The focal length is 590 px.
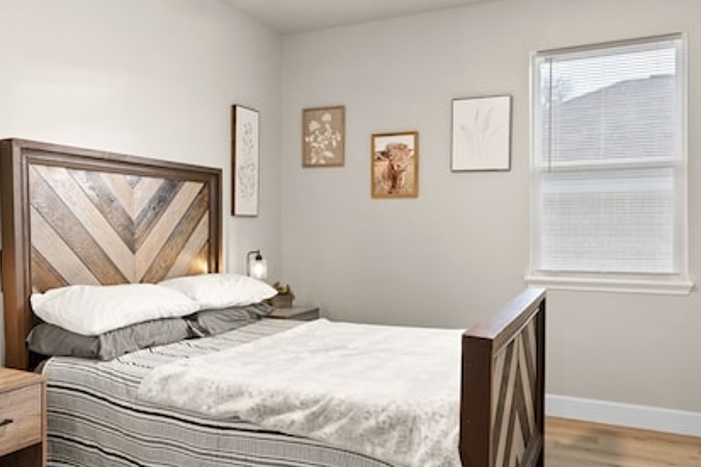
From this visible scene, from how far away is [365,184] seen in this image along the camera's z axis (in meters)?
4.47

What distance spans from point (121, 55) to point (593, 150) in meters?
2.91

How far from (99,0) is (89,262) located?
1.38 m

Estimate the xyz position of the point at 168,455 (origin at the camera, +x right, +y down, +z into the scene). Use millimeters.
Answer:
(-674, 821, 2190)

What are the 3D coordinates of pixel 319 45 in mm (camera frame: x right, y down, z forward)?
(-245, -1490, 4605)

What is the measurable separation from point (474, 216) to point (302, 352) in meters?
1.86

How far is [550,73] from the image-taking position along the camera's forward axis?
3.91m

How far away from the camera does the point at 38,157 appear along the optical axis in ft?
8.81

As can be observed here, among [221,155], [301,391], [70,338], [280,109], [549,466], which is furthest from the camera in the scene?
[280,109]

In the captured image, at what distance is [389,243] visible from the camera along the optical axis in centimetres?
439

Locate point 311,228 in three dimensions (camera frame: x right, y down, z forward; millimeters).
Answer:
(-313, -45, 4661)

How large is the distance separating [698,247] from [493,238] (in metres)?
1.19

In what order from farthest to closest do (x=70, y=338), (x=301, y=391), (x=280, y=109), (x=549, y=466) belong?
(x=280, y=109) > (x=549, y=466) > (x=70, y=338) > (x=301, y=391)

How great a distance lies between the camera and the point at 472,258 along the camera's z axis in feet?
13.5

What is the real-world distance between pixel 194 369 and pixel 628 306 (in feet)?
8.88

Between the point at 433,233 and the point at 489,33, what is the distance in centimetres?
143

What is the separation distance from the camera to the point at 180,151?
12.0 feet

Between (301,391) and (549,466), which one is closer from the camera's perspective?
(301,391)

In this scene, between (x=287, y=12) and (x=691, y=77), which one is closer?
(x=691, y=77)

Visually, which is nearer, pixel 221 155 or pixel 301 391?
pixel 301 391

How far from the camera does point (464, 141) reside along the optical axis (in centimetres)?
408

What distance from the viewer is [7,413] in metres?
2.10

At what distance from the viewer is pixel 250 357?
259cm
